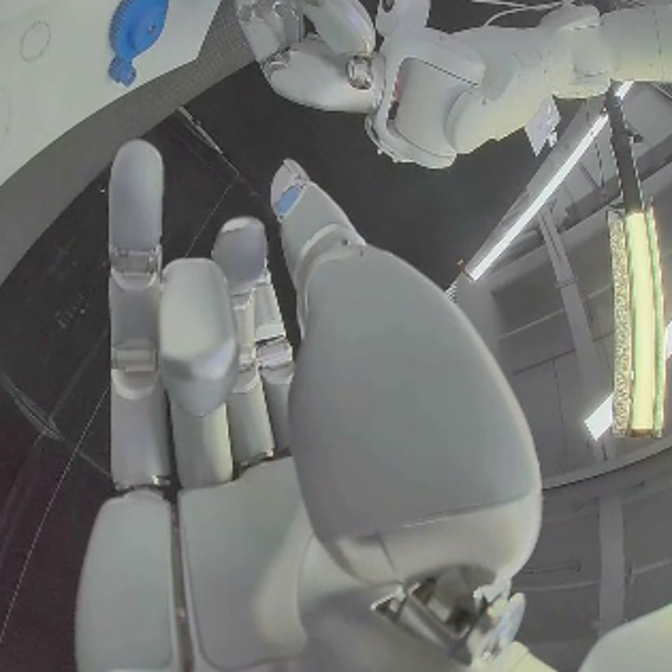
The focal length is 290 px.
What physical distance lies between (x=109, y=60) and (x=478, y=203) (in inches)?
48.80

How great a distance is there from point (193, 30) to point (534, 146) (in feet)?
4.120

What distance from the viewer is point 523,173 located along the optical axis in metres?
0.987

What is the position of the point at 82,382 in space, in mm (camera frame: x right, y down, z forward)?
(-657, 124, 576)

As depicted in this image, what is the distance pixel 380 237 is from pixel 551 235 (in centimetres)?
204.1

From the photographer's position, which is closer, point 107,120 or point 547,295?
point 107,120

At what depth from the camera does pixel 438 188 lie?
3.372 feet

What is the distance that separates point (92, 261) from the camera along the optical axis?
23.64 inches

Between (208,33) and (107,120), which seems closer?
(107,120)

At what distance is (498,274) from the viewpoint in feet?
9.410

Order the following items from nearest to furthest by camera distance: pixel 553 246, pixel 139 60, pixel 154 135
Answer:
pixel 139 60, pixel 154 135, pixel 553 246

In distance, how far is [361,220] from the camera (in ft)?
3.563

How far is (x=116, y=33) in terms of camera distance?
0.418ft

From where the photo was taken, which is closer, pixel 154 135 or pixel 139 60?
pixel 139 60

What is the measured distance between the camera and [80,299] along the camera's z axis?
0.586m

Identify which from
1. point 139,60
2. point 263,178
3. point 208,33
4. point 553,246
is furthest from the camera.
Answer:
point 553,246

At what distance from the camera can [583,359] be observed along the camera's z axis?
185.4 centimetres

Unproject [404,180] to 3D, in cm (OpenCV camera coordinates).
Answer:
(26.5, -46.9, 100.6)

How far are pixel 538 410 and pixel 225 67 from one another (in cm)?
331.3

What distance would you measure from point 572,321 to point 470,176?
1.757m

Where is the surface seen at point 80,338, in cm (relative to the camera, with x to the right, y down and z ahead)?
(-67.4, 3.1, 58.1)

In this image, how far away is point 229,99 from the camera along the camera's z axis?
82.0 cm

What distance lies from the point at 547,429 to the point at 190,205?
10.560ft
